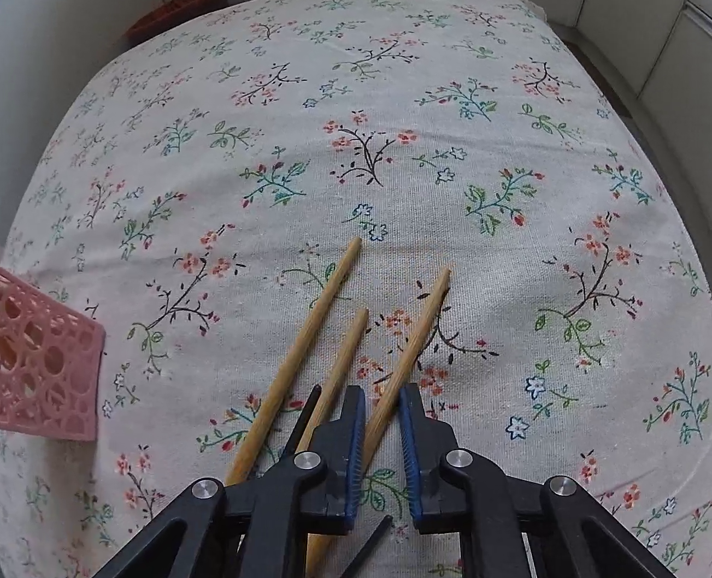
**Question:** Given the thin black stick located at (347,571) and the spot at (215,408), return the one closer to the camera. Format: JSON
**Answer:** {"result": "thin black stick located at (347,571)"}

**Question:** Please compare the spot at (412,351) and the spot at (229,73) and say which is nearer to the camera. Format: JSON
**Answer:** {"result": "spot at (412,351)"}

**Question:** Guess how far the light wooden stick located at (410,352) is from the lens. Report lengths in cm. Format: JSON
**Answer:** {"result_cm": 12.6}

**Question:** Let me know the depth of the spot at (544,327). Report lengths in cm. Format: JSON
**Answer:** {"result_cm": 12.3}

**Question:** Work out how far the spot at (430,352) is from the camera's viewpoint. Report lengths in cm. Format: JSON
**Answer:** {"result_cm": 12.6}

**Question:** What's the 3D distance the spot at (412,351) to the spot at (544,327) in cm? Format: JSON
**Answer:** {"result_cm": 5.7}

**Question:** Is it the case that the spot at (231,245) is closer to the camera than the spot at (407,566)? Format: JSON
**Answer:** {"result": false}

